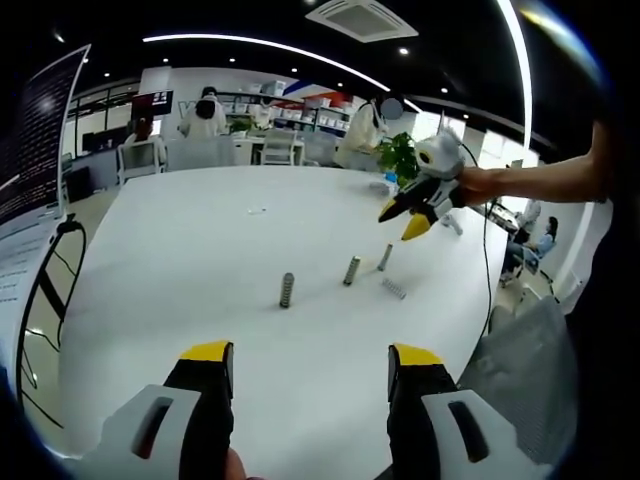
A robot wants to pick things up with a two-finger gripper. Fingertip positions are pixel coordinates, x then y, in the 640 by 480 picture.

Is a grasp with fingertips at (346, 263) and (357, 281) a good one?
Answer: Yes

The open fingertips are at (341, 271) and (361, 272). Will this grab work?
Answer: Yes

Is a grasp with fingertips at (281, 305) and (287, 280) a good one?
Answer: Yes

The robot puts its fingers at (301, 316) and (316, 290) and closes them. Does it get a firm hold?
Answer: No

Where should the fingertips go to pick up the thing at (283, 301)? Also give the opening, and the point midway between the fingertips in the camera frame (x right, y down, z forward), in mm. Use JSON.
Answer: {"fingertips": [[267, 289], [305, 293]], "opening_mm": 52, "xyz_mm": [-39, 58, 287]}

